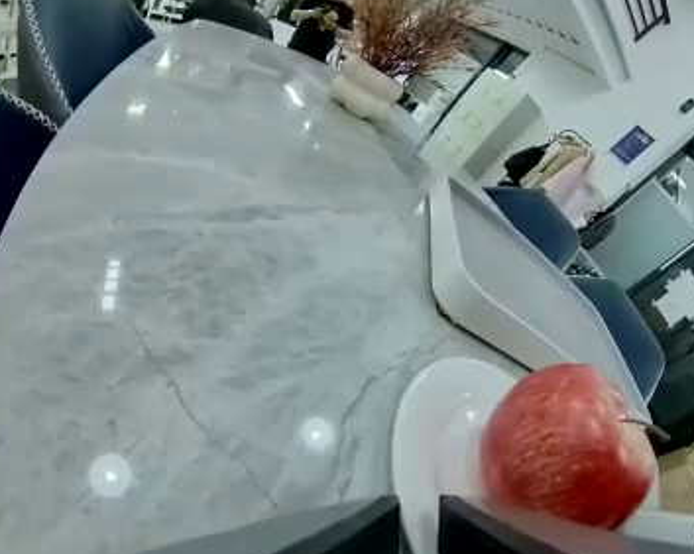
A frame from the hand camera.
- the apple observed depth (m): 0.08
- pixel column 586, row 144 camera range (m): 2.49
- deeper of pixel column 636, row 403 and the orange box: No orange box in this image
